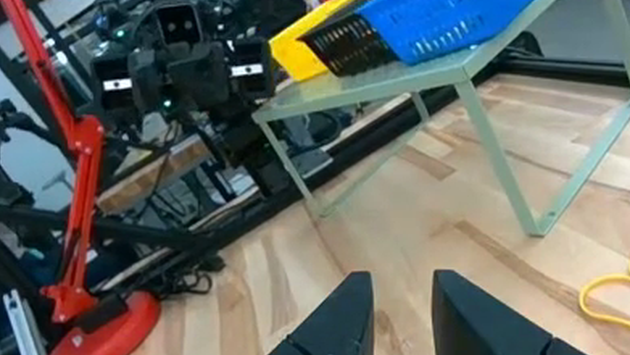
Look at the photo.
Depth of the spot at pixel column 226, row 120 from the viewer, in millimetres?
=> Approx. 659 millimetres.
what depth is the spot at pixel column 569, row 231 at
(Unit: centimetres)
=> Approx. 42 centimetres.
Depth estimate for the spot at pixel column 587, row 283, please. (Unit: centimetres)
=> Approx. 36 centimetres.
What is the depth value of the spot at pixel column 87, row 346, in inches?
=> Approx. 27 inches.
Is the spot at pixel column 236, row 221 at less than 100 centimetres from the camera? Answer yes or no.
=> Yes.
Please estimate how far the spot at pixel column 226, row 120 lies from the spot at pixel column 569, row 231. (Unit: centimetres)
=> Approx. 41 centimetres.
